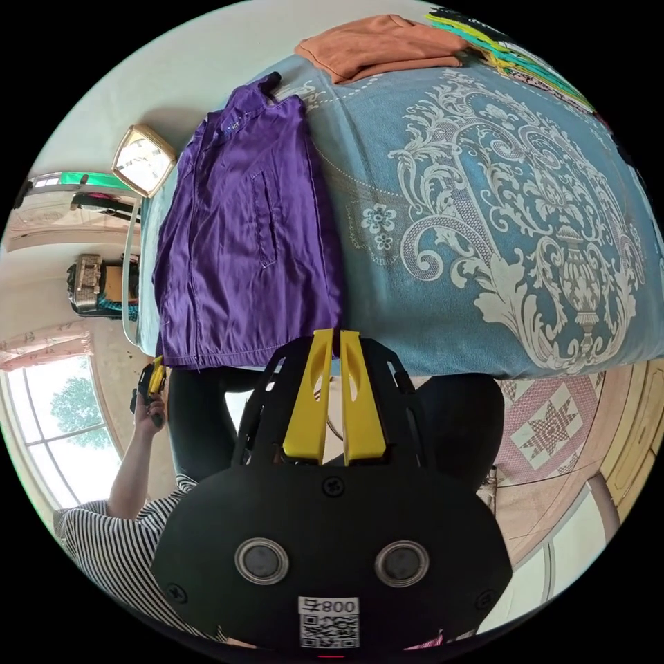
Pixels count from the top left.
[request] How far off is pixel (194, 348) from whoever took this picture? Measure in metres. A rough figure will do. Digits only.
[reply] 0.40
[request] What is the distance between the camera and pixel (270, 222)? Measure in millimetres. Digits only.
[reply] 270
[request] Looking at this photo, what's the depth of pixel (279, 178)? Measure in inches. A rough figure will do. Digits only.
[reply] 10
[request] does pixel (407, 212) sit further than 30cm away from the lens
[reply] No.
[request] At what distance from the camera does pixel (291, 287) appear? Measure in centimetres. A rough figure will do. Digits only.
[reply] 26
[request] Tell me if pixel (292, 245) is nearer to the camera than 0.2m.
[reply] No.
